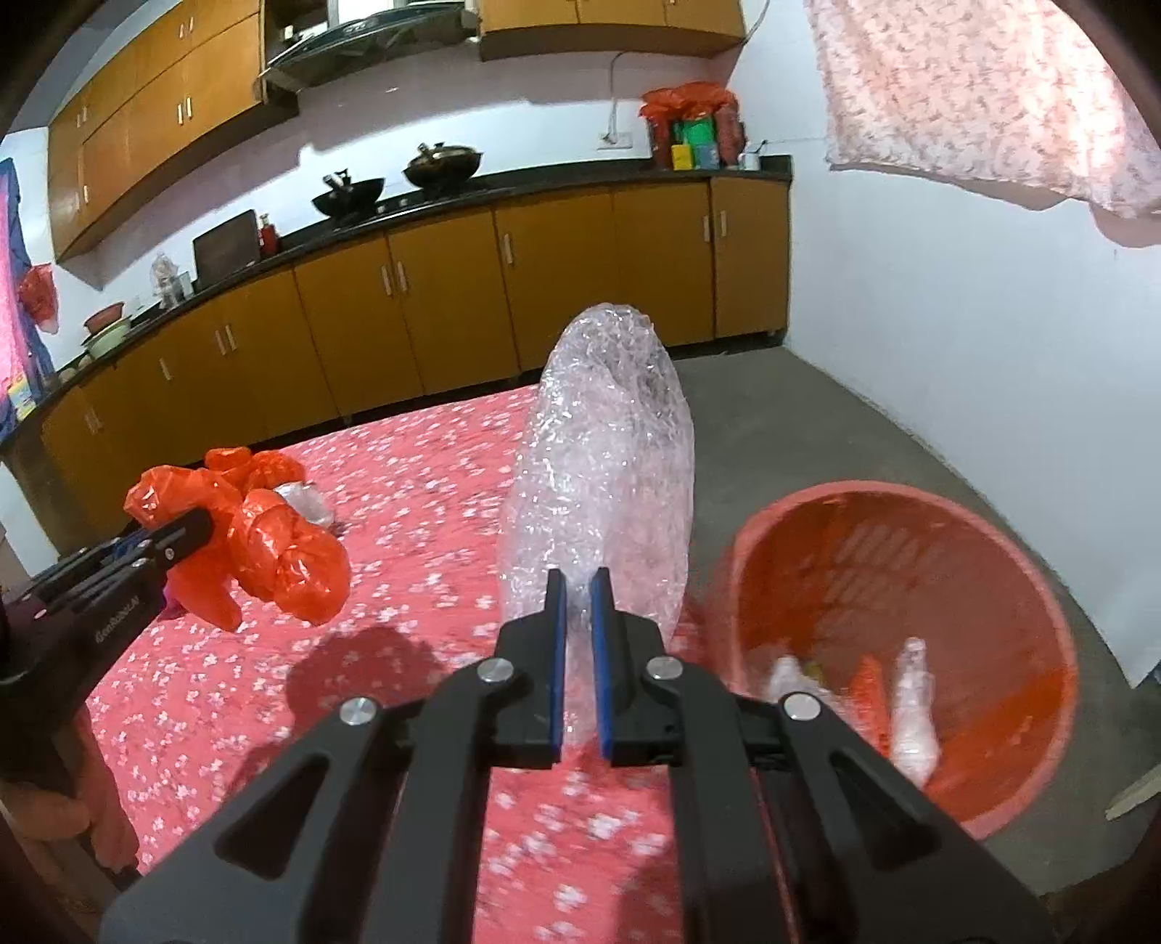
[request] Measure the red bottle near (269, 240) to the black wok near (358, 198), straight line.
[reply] Approximately 24.3 inches.
